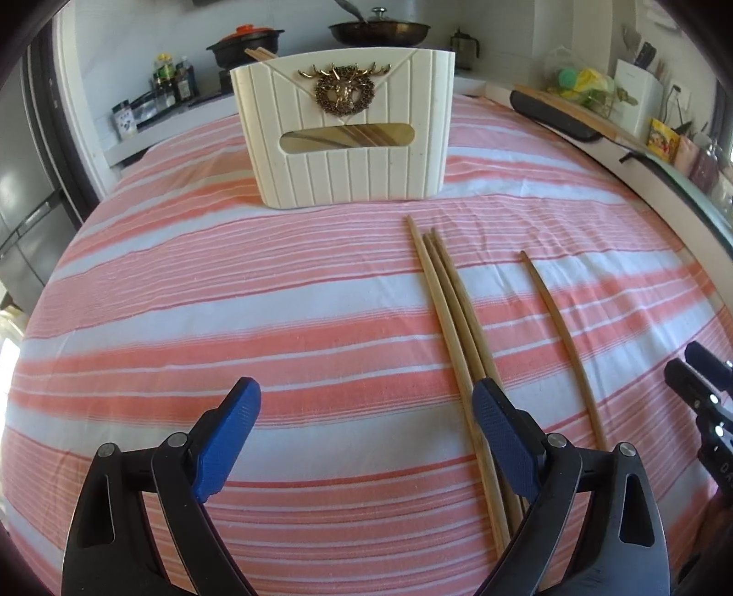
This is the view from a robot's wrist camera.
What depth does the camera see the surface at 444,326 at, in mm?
about 142 millimetres
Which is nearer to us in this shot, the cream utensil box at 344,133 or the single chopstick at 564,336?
the single chopstick
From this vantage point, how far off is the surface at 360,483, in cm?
about 9.7 centimetres
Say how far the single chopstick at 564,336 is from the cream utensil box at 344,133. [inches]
about 7.7 inches
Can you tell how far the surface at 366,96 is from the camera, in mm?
about 152 millimetres
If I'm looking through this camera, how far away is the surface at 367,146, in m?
about 0.184 metres
